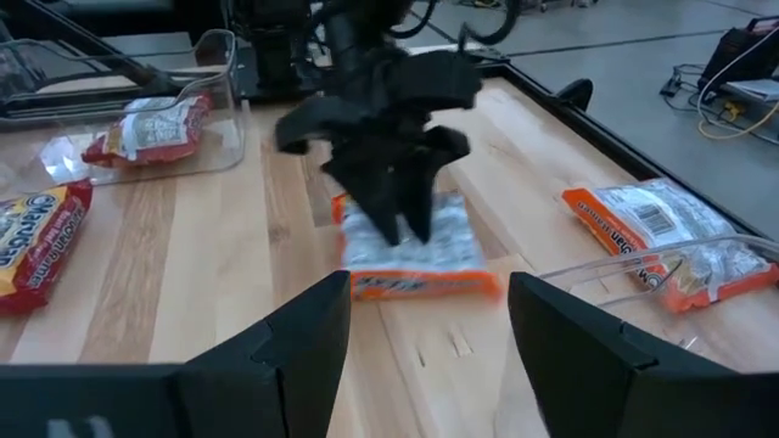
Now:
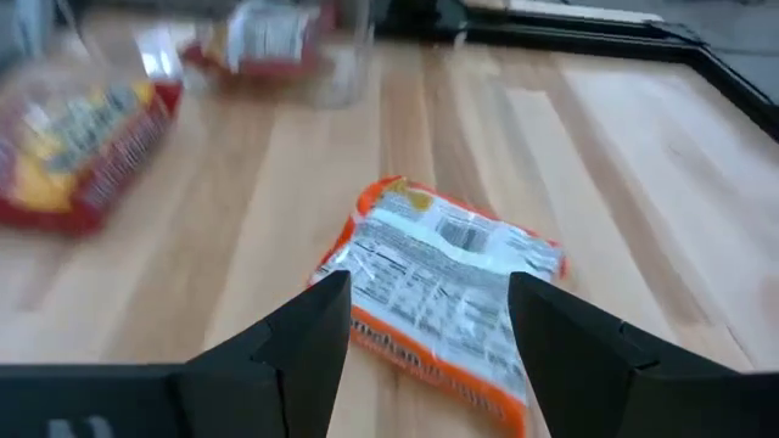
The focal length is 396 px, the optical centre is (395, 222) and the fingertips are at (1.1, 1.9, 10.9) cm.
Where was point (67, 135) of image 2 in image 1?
[3, 240]
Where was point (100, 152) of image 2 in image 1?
[32, 246]
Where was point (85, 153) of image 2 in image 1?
[20, 250]
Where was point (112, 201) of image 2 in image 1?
[49, 280]
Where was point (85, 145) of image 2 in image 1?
[19, 244]
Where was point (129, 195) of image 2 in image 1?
[63, 273]
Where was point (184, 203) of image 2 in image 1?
[111, 269]
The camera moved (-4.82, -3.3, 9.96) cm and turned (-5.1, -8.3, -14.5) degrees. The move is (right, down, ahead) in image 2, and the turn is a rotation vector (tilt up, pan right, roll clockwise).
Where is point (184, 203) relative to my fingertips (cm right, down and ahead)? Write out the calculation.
Same point in image 1: (111, 269)
Lens distortion: small
With the camera's turn undone = (111, 269) rotated by (5.1, 8.3, 14.5) degrees = (191, 172)
Disparity in y = 172 - 203 = -31 px
Pixels from centre = 172 - 222 = -50 px
Depth = (focal length · move down - pixels from centre · move ahead) / disparity = (396 · (-3.3) - (-50) · 9.96) / (-31) = (-1306.8 - (-498)) / (-31) = -808.8 / (-31) = 26.1 cm
Right of the camera = (x - centre x) · depth / focal length = (184 - 395) · 26.1 / 396 = -13.9 cm
Down from the camera = (y - centre y) · depth / focal length = (203 - 222) · 26.1 / 396 = -1.3 cm
From the fingertips = (right, down, depth) - fingertips = (-13.9, -1.3, 26.1) - (1.1, 1.9, 10.9) = (-15.0, -3.2, 15.2) cm
Between the fingers? no
